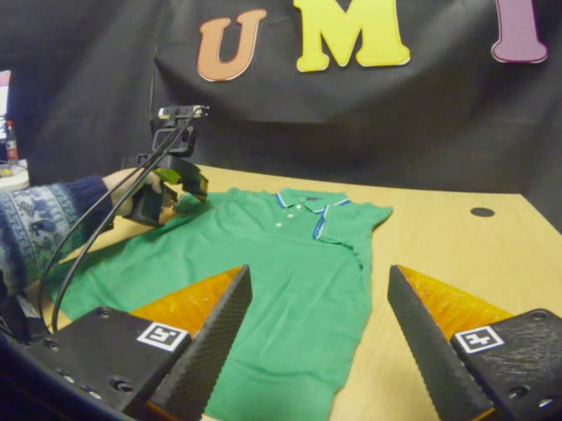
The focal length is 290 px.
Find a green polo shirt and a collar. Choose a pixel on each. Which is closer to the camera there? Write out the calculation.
Green polo shirt: at (291, 232), depth: about 46.3 cm
Collar: at (315, 200), depth: about 59.2 cm
Compare the depths: 46.3 < 59.2
Closer to the camera: green polo shirt
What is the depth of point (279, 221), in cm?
50.8
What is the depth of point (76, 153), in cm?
87.4
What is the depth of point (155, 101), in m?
1.06
